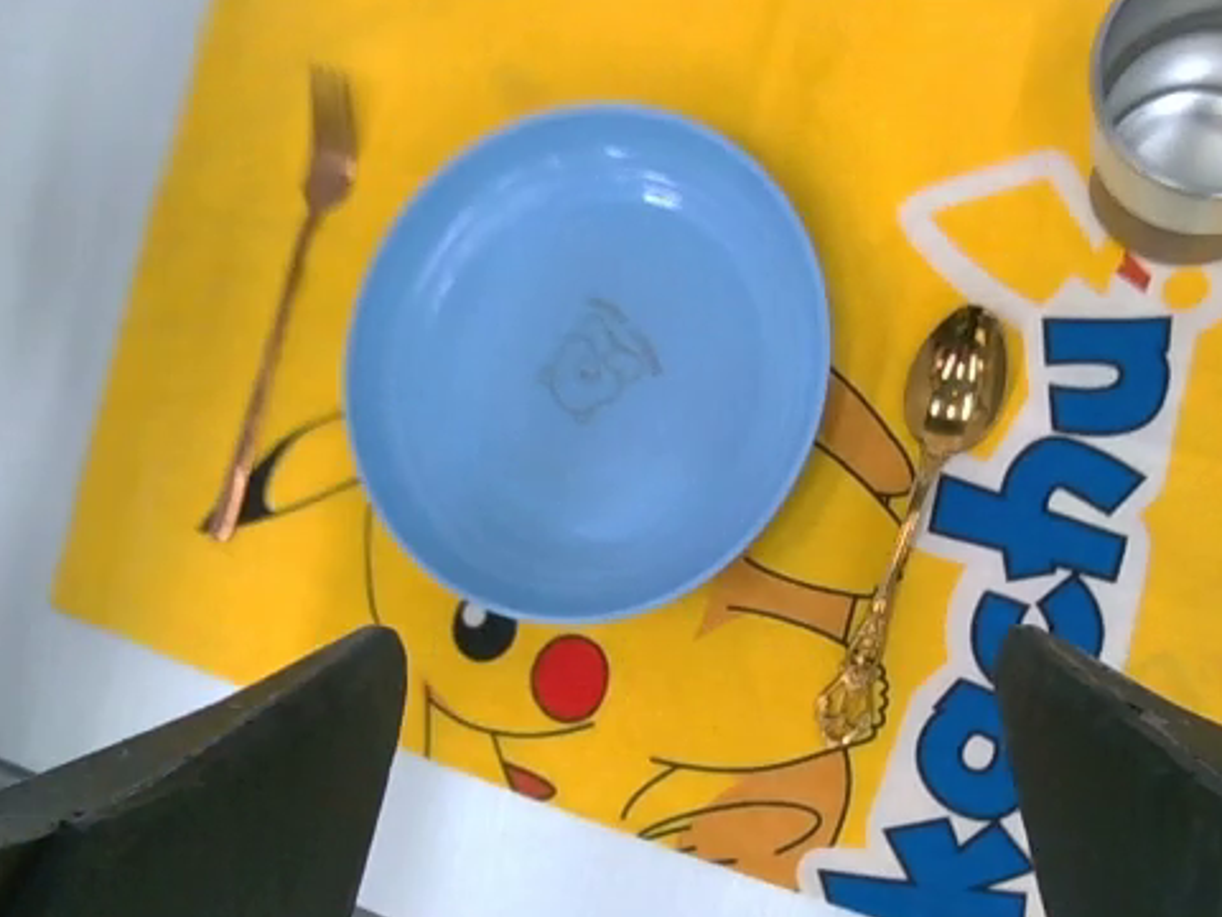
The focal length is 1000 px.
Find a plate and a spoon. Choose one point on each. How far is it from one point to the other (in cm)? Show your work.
Plate: at (589, 350), depth ≈ 40.0 cm
Spoon: at (958, 373), depth ≈ 34.4 cm
Difference in the image plane ≈ 13.6 cm
Depth difference = 40.0 − 34.4 = 5.6 cm
Total distance = √(difference in the image plane² + depth difference²) = √(13.6² + 5.6²) = 14.7 cm
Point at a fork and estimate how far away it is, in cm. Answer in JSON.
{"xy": [329, 177], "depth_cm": 44.3}
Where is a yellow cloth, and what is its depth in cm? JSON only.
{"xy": [889, 42], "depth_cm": 37.9}
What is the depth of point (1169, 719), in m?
0.107
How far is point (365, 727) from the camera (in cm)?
13.3
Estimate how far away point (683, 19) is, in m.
0.403
